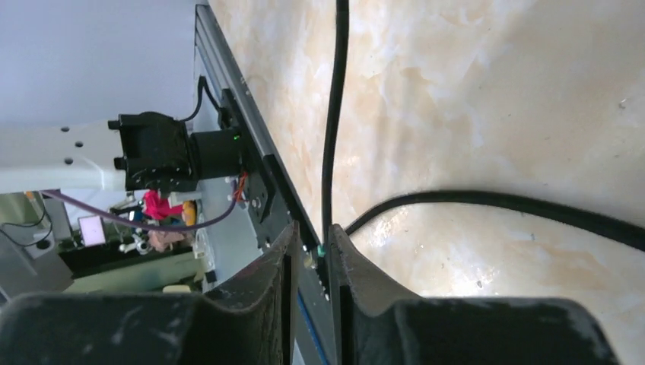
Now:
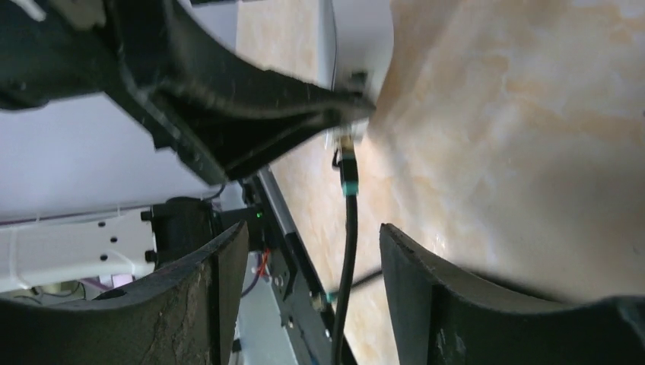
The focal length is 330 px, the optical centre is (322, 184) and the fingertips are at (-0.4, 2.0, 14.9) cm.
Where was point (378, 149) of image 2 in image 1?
[366, 47]
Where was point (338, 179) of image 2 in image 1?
[321, 87]
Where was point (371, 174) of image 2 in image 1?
[357, 74]
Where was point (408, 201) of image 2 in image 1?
[396, 96]
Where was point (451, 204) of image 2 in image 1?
[439, 91]
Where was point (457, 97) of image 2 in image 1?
out of view
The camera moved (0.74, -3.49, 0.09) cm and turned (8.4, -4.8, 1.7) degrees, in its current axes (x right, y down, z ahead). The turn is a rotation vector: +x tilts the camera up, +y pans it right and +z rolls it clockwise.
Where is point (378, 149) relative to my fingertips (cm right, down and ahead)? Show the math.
Match in image 1: (366, 47)
Lens distortion: small
Without the rotation = (366, 47) rotated by (-8.4, 4.8, -1.7) degrees = (388, 98)
Parallax in y = 98 - 149 = -51 px
Pixels from centre = 98 - 184 = -86 px
Depth = (focal length * move down - pixels from centre * move ahead) / parallax = (330 * (-3.49) - (-86) * 0.09) / (-51) = (-1151.7 - (-7.74)) / (-51) = -1143.96 / (-51) = 22.4 cm
Right of the camera = (x - centre x) * depth / focal length = (378 - 322) * 22.4 / 330 = 3.8 cm
Down from the camera = (y - centre y) * depth / focal length = (149 - 184) * 22.4 / 330 = -2.4 cm
Offset = (right, down, depth) - fingertips = (3.8, -2.4, 22.4) - (-0.4, 2.0, 14.9) = (4.2, -4.4, 7.5) cm
Would the fingertips close on that exact spot? no
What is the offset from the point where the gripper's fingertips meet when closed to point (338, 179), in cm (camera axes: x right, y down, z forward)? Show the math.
Match in image 1: (321, 87)
Lens distortion: small
Without the rotation = (321, 87) rotated by (-8.4, 4.8, -1.7) degrees = (346, 137)
Parallax in y = 137 - 179 = -42 px
Pixels from centre = 137 - 184 = -47 px
Depth = (focal length * move down - pixels from centre * move ahead) / parallax = (330 * (-3.49) - (-47) * 0.09) / (-42) = (-1151.7 - (-4.23)) / (-42) = -1147.47 / (-42) = 27.3 cm
Right of the camera = (x - centre x) * depth / focal length = (338 - 322) * 27.3 / 330 = 1.3 cm
Down from the camera = (y - centre y) * depth / focal length = (179 - 184) * 27.3 / 330 = -0.4 cm
Offset = (right, down, depth) - fingertips = (1.3, -0.4, 27.3) - (-0.4, 2.0, 14.9) = (1.7, -2.4, 12.4) cm
Would the fingertips close on that exact spot? no
